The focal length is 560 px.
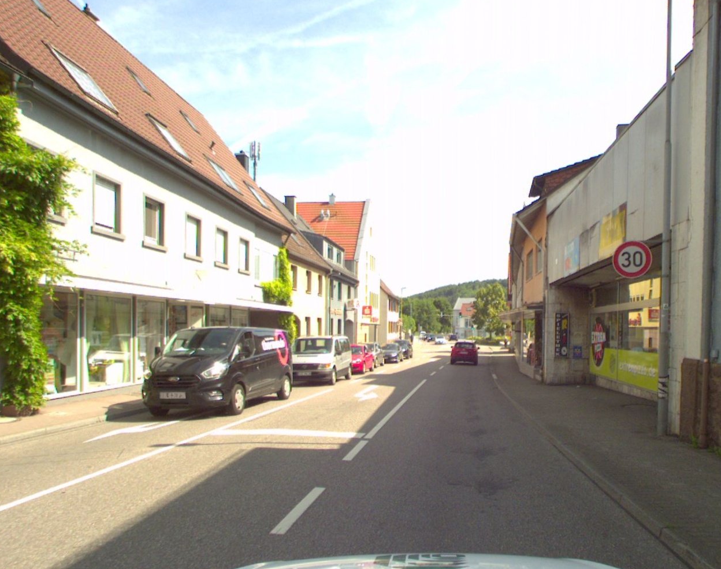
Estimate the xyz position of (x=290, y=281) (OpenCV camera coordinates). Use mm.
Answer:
(-3347, -65, 28955)

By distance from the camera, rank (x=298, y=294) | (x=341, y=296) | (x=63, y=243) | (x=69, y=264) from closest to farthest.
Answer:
1. (x=63, y=243)
2. (x=69, y=264)
3. (x=298, y=294)
4. (x=341, y=296)

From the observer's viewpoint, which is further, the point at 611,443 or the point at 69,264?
the point at 69,264

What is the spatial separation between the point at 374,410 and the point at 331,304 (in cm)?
2401

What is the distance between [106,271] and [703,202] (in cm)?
1331

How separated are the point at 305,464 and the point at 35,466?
3.54 m

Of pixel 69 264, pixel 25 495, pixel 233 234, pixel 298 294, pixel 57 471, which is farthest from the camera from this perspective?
pixel 298 294

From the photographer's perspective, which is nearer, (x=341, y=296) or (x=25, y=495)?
(x=25, y=495)

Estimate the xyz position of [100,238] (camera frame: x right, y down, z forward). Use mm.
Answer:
(-6293, -1061, 14694)

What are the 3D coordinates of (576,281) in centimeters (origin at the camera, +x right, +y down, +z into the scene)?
(727, -7, 1812)

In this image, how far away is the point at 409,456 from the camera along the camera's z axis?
750cm

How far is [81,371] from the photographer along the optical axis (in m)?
14.1

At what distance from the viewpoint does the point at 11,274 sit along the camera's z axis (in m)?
11.0

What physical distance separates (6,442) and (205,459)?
214cm

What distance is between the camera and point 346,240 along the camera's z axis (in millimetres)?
50081

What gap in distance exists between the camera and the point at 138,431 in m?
10.4

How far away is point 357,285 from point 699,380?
39.9 m

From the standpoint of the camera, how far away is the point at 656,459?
650 cm

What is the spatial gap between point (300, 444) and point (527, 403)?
25.2 feet

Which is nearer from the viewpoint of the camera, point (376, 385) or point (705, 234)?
point (705, 234)

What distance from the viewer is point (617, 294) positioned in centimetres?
1926

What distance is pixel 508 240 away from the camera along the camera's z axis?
26806 millimetres

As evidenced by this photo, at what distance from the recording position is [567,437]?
27.8 ft
